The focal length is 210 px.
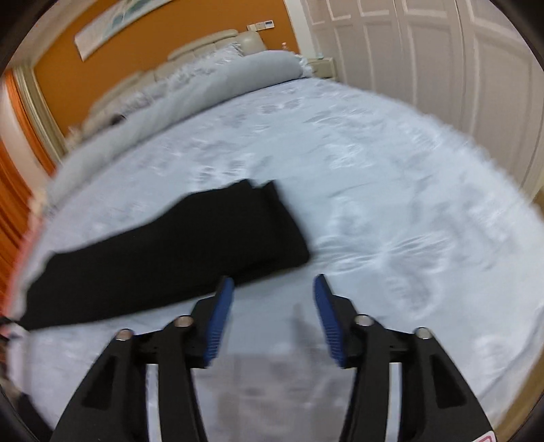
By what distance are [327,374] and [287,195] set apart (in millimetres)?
195

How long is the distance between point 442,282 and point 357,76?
166.3 cm

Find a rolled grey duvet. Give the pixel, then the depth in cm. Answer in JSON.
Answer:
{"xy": [190, 92], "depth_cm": 68.3}

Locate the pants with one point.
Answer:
(163, 252)

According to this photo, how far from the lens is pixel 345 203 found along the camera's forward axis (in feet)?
0.72

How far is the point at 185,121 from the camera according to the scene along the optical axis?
72.5 cm

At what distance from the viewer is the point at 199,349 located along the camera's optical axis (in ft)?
0.21

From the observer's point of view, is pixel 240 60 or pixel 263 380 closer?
pixel 263 380

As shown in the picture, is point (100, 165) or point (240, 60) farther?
point (100, 165)

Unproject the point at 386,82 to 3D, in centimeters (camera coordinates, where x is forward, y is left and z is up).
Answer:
(94.7, -70.7, 92.0)

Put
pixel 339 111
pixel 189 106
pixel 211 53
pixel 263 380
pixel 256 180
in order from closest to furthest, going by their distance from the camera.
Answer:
1. pixel 263 380
2. pixel 256 180
3. pixel 339 111
4. pixel 189 106
5. pixel 211 53

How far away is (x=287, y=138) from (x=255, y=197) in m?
0.18

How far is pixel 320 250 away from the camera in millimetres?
192

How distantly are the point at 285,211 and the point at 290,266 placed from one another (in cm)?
6.0

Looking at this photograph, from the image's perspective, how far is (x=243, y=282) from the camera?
0.19 m

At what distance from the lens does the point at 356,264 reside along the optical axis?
0.17 meters

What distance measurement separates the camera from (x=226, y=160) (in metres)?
0.35

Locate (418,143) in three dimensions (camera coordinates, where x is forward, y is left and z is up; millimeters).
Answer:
(256, -228, 135)

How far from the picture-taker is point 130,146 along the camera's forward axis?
75.5 centimetres
